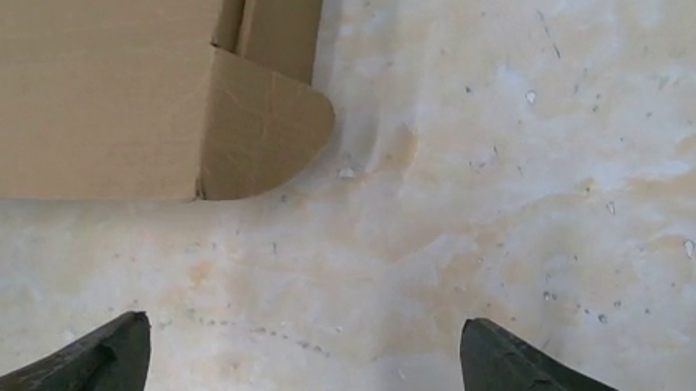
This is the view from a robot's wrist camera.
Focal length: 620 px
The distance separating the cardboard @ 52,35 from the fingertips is 203 mm.
